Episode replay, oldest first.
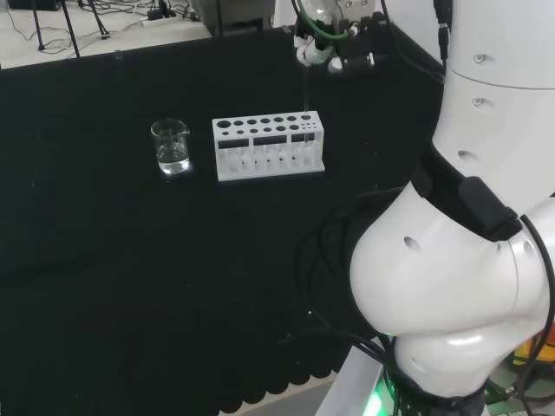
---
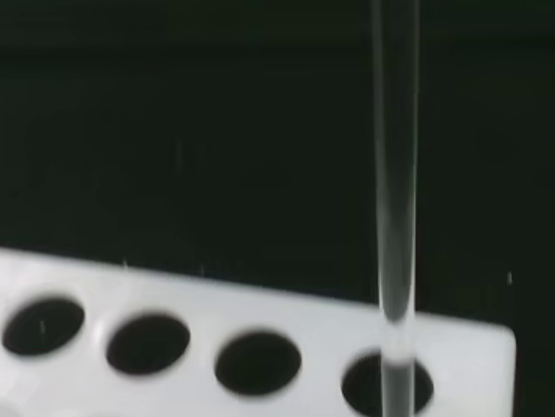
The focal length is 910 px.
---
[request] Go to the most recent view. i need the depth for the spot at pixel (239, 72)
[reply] roughly 443 mm
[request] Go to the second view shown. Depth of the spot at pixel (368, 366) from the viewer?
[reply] roughly 227 mm
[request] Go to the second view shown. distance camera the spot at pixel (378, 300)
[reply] roughly 345 mm
